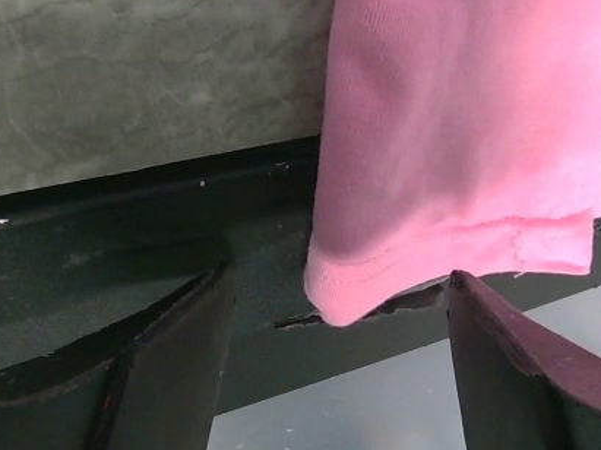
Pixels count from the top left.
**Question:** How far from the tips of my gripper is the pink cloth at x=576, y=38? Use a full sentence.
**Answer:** The pink cloth sits 8.4 cm from the gripper's fingertips.

